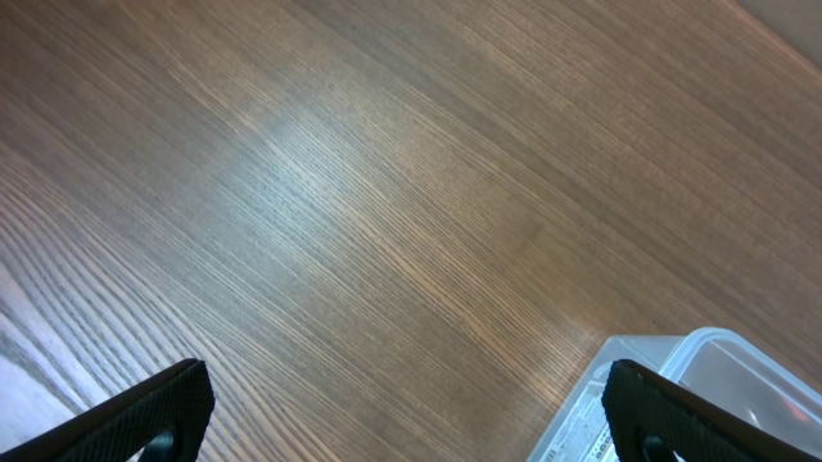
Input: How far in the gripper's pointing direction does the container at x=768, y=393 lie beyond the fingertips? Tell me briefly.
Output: About 15.9 centimetres, forward only.
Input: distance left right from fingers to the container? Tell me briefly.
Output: Should be 27.3 centimetres to the right.
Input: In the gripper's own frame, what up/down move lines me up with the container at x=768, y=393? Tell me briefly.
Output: Go 17.8 centimetres down.
